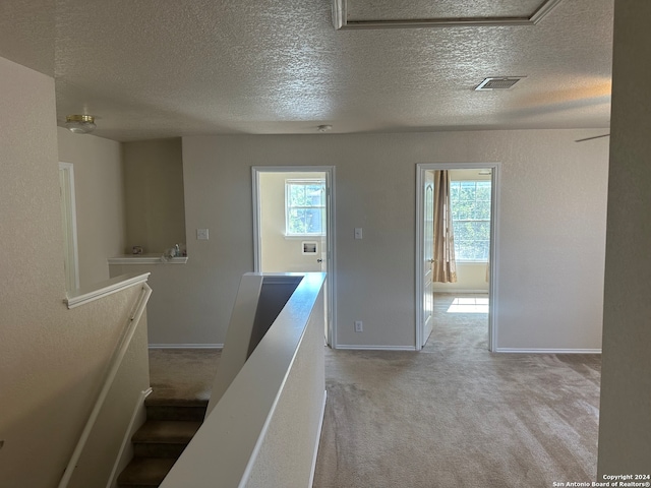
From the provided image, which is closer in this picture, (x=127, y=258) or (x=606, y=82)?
(x=606, y=82)

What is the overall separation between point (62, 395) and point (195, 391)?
1200mm

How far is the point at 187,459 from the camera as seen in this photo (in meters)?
0.88

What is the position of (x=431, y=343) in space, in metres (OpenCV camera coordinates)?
(1.18, 1.10, 4.66)

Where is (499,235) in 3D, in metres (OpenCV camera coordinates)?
(1.76, -0.09, 4.25)

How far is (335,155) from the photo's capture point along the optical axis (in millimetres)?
4320

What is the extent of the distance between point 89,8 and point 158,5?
0.25 metres

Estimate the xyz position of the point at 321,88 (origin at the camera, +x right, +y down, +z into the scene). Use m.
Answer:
(-0.02, -0.93, 2.53)

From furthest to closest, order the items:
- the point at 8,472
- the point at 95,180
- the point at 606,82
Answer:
the point at 95,180, the point at 606,82, the point at 8,472

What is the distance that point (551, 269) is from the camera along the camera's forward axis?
169 inches

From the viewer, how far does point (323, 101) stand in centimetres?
283

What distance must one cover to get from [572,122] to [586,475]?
2.86 meters

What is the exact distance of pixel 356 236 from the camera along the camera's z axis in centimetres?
438

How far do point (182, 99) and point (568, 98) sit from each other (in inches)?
101

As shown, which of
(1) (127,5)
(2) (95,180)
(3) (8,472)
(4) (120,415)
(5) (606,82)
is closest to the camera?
(1) (127,5)

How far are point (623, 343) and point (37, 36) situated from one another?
2254mm

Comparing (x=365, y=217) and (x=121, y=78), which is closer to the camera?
(x=121, y=78)

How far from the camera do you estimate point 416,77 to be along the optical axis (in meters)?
2.32

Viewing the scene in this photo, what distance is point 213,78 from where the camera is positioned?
229cm

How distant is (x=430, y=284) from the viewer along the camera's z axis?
480cm

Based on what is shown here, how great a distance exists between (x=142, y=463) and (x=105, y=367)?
2.76 feet

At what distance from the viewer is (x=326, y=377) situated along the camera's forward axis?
12.3ft
